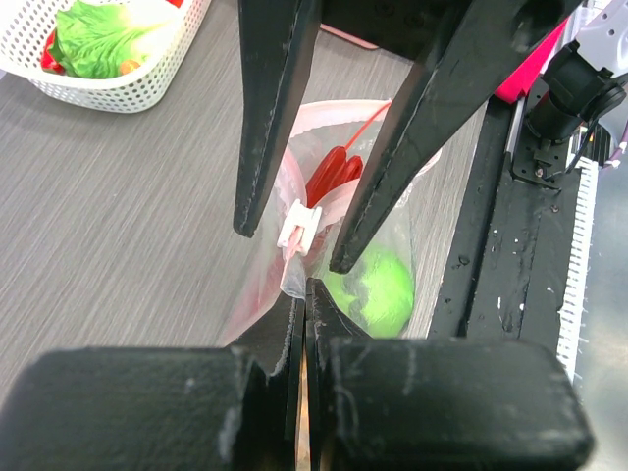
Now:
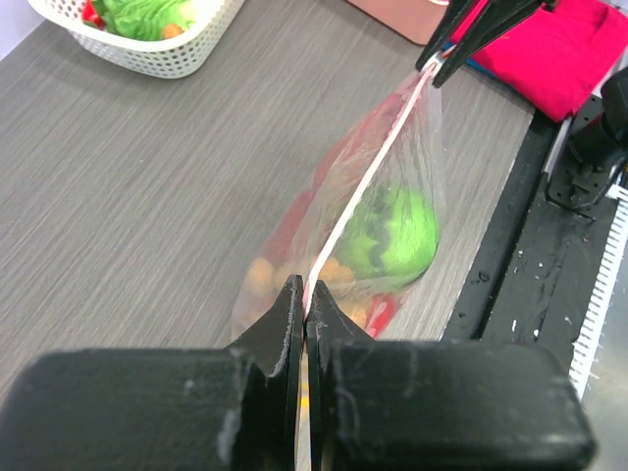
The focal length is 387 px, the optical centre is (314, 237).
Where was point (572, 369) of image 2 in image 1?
[561, 337]
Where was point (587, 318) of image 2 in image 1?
[568, 285]
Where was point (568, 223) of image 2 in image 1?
[536, 197]
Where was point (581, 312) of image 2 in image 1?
[562, 280]
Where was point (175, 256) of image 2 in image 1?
[158, 283]
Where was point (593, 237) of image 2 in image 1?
[562, 207]
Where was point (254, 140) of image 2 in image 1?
[223, 160]
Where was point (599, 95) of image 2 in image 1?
[546, 73]
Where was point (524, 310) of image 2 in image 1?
[507, 286]
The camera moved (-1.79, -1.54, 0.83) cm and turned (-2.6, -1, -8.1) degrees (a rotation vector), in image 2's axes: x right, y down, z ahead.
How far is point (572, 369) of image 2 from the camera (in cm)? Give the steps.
In image 1: (561, 337)
Lens distortion: small
Corrected for the turn = (561, 337) rotated by (2.6, 1, 8.1) degrees = (552, 354)
Shift in x = 552 − 572 = -20 px
Pixels from centre = 552 − 314 = 238 px
Depth = (focal length × move right − pixels from centre × move ahead) / shift = (387 × (-1.79) − 238 × 0.83) / (-20) = (-692.73 − 197.54) / (-20) = -890.27 / (-20) = 44.5 cm
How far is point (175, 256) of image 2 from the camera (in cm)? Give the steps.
In image 1: (158, 283)
Lens distortion: small
Corrected for the turn = (158, 283) rotated by (2.6, 1, 8.1) degrees = (163, 243)
Shift in y = 243 − 256 = -13 px
Pixels from centre = 243 − 237 = 6 px
Depth = (focal length × move down − pixels from centre × move ahead) / shift = (387 × (-1.54) − 6 × 0.83) / (-13) = (-595.98 − 4.98) / (-13) = -600.96 / (-13) = 46.2 cm
